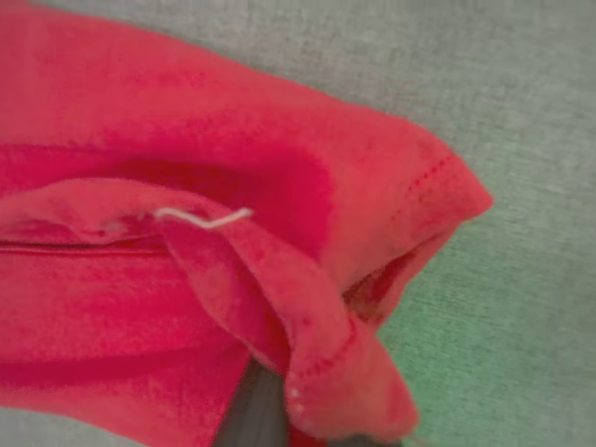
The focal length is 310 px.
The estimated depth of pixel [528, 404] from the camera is 9 centimeters.
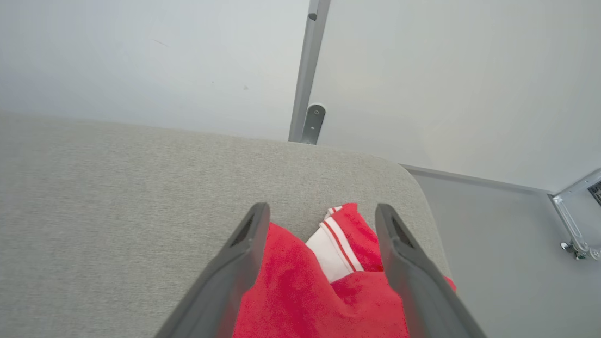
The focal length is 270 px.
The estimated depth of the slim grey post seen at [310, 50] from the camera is 53 centimeters.
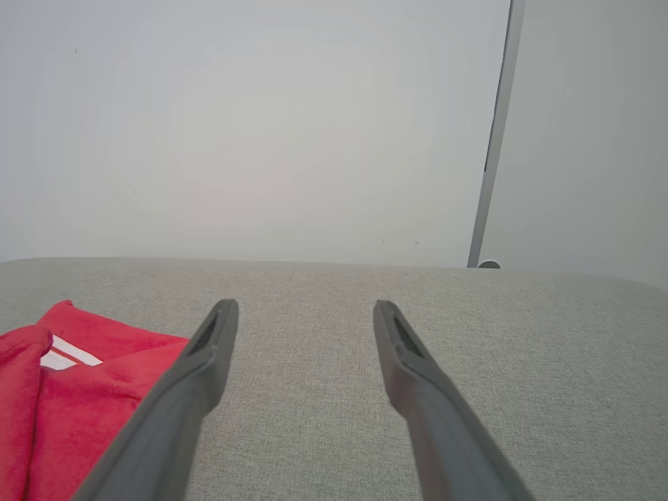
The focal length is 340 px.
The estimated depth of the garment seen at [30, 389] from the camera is 20 centimeters.
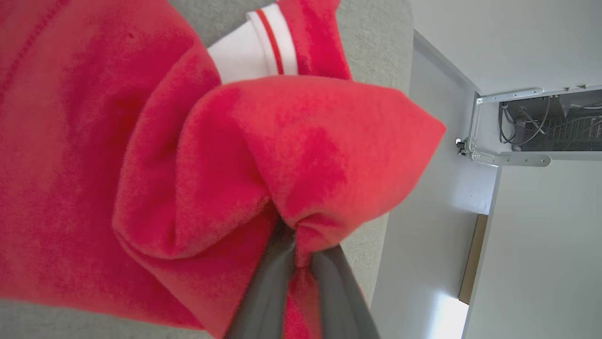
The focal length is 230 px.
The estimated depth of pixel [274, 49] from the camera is 14 centimeters.
